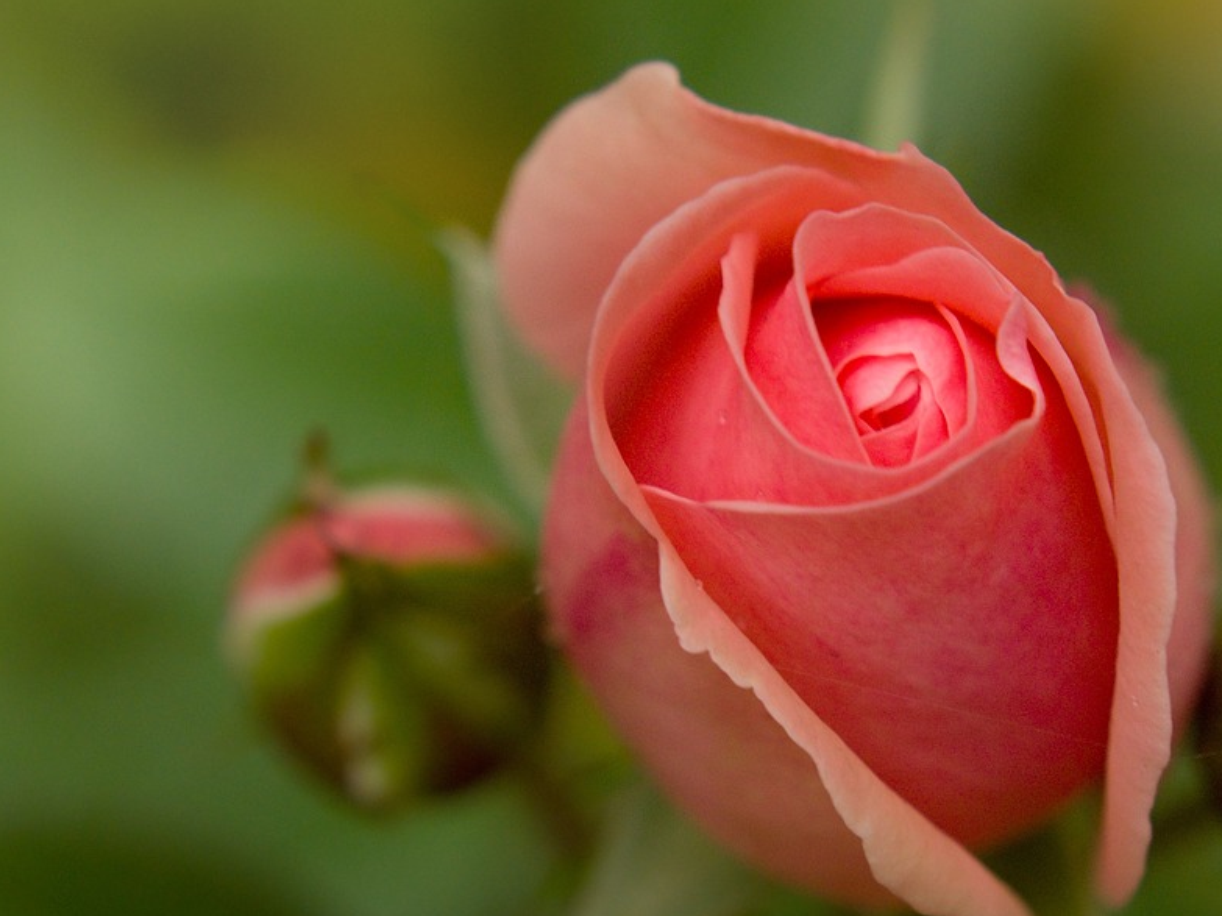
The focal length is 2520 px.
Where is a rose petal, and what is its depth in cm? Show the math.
Position in the image: (937, 624)
Edges: (650, 489), (1108, 706)
Span in pixels = √((1108 - 650)² + (706 - 489)²) = 507 px
Physical span ≈ 2.2 cm
Distance = focal length × physical span / span in pixels = 2520 × 2.2 / 507 = 10.9 cm
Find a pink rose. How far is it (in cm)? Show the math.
Position in the image: (846, 501)
Edges: (601, 94), (1110, 898)
Span in pixels = √((1110 - 601)² + (898 - 94)²) = 952 px
Physical span ≈ 4.2 cm
Distance = focal length × physical span / span in pixels = 2520 × 4.2 / 952 = 11.1 cm
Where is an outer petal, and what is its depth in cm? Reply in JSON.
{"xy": [738, 724], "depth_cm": 11.2}
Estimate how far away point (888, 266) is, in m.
0.114
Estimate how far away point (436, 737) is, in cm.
14.2
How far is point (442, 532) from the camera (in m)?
0.144
